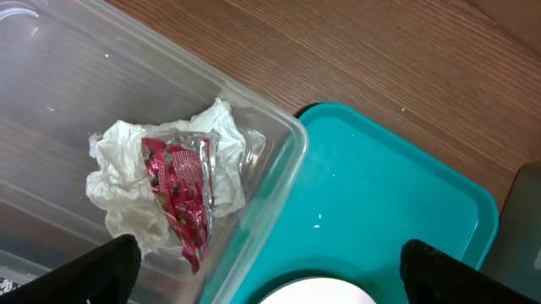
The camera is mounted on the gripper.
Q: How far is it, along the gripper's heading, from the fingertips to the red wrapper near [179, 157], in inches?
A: 5.5 inches.
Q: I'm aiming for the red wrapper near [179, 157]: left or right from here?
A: It's left for the red wrapper near [179, 157].
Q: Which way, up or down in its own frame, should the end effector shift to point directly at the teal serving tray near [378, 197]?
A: Move the gripper down.
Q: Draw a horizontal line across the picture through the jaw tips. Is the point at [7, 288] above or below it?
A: In the picture, the point at [7, 288] is below the jaw tips.
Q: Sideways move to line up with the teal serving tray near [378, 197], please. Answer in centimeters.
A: Just about 13.1 centimeters to the right.
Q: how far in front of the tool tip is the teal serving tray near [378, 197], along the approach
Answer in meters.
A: Approximately 0.207 meters.
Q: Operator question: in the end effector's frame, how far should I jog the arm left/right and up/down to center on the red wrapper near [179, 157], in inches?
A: Move the gripper 3.1 inches to the left and 1.4 inches down.
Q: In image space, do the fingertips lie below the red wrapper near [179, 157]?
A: Yes.
